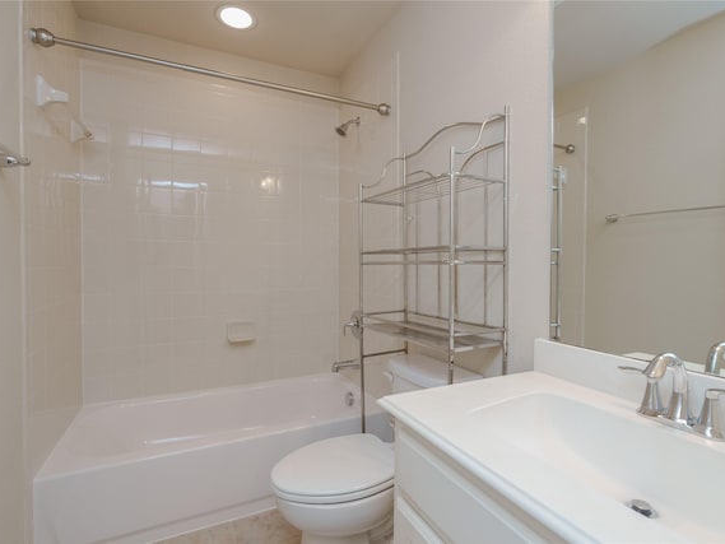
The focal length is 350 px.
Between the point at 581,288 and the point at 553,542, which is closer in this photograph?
the point at 553,542

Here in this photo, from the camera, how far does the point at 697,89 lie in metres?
0.77

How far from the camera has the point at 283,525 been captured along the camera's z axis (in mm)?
1549

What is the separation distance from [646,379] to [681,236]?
34 centimetres

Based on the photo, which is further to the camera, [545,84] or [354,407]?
[354,407]

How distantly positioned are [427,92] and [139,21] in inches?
63.7

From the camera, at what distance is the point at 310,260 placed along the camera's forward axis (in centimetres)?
244

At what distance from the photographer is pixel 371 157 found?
207 centimetres

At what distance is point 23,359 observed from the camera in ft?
3.88

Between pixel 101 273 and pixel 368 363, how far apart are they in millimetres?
1593

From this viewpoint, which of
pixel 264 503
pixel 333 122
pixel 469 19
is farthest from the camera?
pixel 333 122

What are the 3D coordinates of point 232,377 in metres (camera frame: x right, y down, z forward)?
(-0.84, 0.68, 2.23)

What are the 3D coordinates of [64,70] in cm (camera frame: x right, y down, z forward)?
(-142, -96, 164)

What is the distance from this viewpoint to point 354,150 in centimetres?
227

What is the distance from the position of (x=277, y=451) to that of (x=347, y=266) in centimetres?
121

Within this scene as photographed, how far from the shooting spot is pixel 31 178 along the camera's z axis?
127 cm

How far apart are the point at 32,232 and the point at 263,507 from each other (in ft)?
4.92

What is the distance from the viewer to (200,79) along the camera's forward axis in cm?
210

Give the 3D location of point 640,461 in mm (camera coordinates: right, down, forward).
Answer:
(543, 371, 684)

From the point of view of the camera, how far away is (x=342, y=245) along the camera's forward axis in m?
2.47

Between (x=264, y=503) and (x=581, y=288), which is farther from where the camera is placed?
(x=264, y=503)

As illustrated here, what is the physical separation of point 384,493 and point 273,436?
0.64 metres

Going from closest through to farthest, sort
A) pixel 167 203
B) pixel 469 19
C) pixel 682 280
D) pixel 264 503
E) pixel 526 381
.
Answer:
pixel 682 280
pixel 526 381
pixel 469 19
pixel 264 503
pixel 167 203
